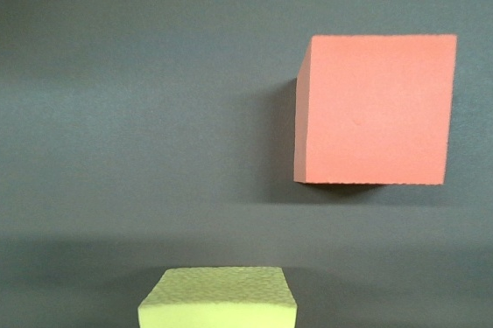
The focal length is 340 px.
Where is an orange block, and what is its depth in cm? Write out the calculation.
Pixel: (376, 92)
Edges: (374, 183), (375, 36)
Size in the image = sqrt((375 - 374)**2 + (183 - 36)**2) = 147 px
Actual size ~ 6.2 cm
Distance = focal length * actual size / size in the image = 340 * 6.2 / 147 = 14.3 cm
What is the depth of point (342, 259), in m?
0.21
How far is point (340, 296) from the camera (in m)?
0.21
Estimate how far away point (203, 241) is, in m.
0.21
